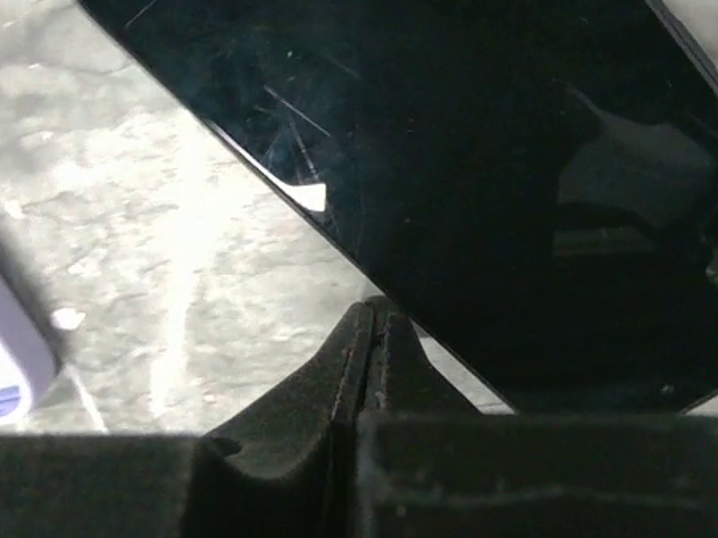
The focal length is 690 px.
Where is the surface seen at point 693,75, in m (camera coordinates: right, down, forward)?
(0.058, -0.033, 0.113)

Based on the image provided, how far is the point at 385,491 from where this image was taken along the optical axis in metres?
0.03

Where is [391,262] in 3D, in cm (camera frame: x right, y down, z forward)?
(0.7, -0.1, 14.1)

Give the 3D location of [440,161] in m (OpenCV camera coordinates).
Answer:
(0.016, -0.020, 0.128)

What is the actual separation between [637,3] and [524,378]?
8.1 centimetres

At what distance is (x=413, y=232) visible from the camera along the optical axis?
5.39 inches

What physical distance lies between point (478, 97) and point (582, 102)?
1.8 cm

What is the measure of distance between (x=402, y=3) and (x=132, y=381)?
4.43 inches

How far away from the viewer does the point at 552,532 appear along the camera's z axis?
0.03m

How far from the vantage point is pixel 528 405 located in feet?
0.51

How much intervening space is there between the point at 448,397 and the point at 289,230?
0.06 meters

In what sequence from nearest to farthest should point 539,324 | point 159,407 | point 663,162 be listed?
point 663,162 → point 539,324 → point 159,407

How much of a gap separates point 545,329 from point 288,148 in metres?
0.07

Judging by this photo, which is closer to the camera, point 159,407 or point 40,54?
point 40,54

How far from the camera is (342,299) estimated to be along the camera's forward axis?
0.497ft

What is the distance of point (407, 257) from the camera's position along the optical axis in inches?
5.52

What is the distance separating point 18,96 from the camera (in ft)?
0.45

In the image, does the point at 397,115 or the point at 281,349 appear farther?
the point at 281,349

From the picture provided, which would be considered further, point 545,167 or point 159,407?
point 159,407

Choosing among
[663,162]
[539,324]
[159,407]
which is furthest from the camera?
[159,407]

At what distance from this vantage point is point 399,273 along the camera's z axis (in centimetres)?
14.3

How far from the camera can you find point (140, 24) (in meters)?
0.12

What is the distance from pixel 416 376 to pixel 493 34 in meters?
0.06
